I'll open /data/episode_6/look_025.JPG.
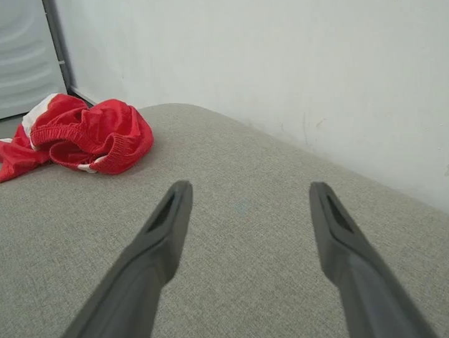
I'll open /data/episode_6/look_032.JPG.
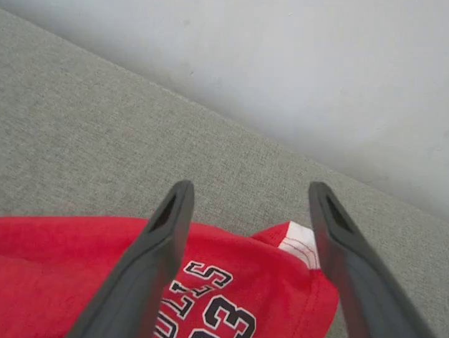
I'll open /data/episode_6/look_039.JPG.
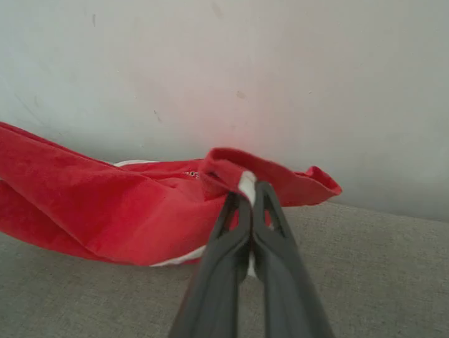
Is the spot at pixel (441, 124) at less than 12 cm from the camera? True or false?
false
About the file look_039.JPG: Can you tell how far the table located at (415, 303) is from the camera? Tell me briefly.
20.3 cm, roughly.
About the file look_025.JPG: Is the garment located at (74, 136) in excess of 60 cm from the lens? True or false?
false
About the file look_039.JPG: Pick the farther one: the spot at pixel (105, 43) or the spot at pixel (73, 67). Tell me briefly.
Farther: the spot at pixel (73, 67)
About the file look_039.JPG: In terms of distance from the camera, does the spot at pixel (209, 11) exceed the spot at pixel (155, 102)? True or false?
false
